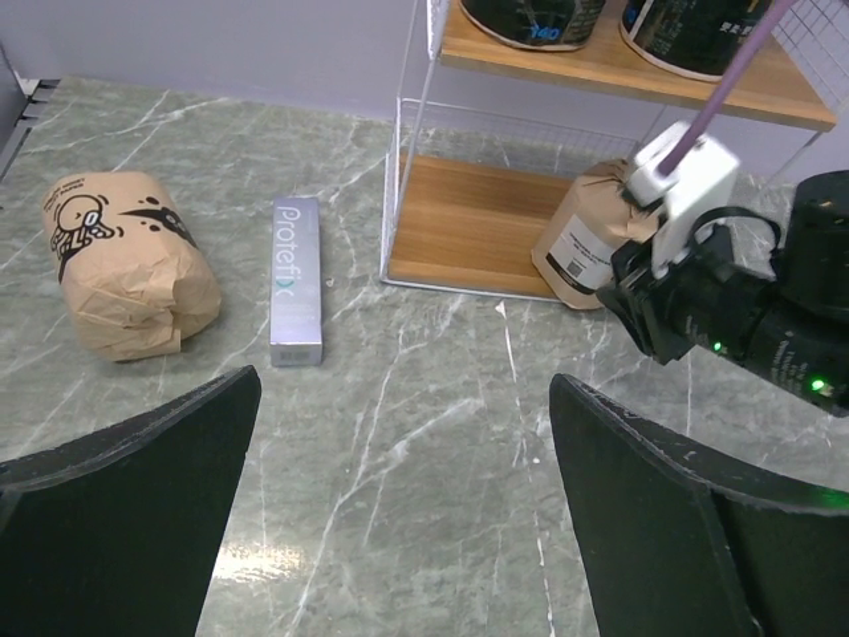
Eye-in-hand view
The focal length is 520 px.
> Find the true width of the flat grey bar. Measure in cm. Digits only.
4.3
